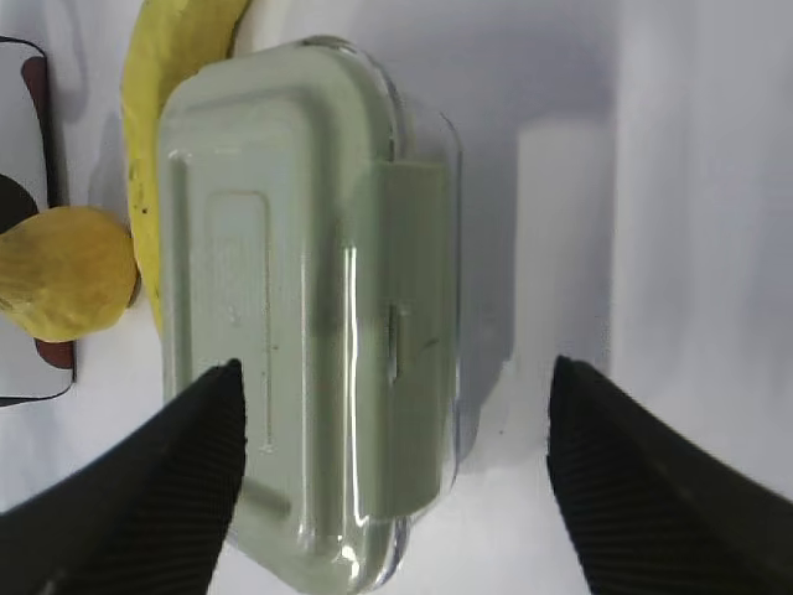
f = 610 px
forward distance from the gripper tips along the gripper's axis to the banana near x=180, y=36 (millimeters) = 166
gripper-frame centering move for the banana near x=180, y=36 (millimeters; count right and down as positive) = [-82, -59]
